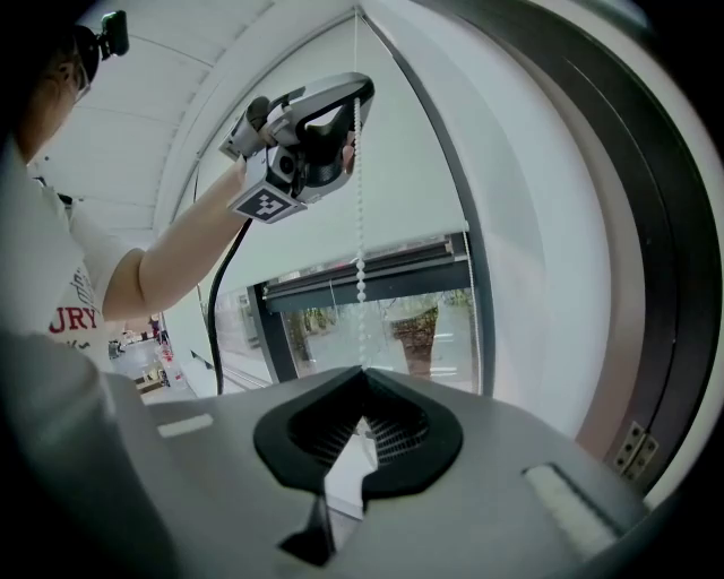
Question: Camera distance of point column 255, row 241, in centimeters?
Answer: From the lens, point column 255, row 241 is about 59.1 centimeters away.

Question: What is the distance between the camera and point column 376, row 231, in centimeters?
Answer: From the viewpoint of this photo, point column 376, row 231 is 39.8 centimeters away.

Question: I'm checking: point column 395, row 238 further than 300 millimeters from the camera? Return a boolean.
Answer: true

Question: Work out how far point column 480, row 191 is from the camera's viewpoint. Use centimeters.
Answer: Point column 480, row 191 is at a depth of 31.5 centimeters.

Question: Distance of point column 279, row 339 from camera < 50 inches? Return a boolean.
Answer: true

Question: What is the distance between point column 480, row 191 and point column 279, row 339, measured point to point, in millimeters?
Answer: Measured in 3D, the distance from point column 480, row 191 to point column 279, row 339 is 967 millimeters.

